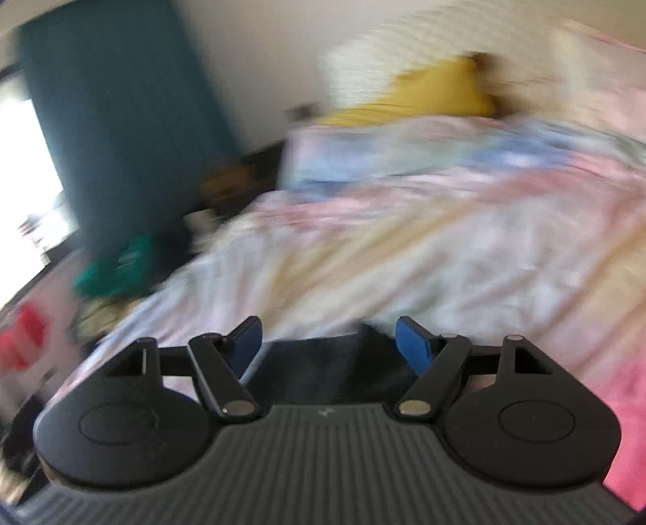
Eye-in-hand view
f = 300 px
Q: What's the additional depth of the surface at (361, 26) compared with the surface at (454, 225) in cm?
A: 65.6 centimeters
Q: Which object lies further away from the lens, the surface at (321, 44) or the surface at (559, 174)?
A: the surface at (321, 44)
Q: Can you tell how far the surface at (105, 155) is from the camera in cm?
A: 131.1 centimeters
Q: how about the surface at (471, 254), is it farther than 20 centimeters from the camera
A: yes
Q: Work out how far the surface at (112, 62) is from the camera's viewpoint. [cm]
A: 121.8 centimeters
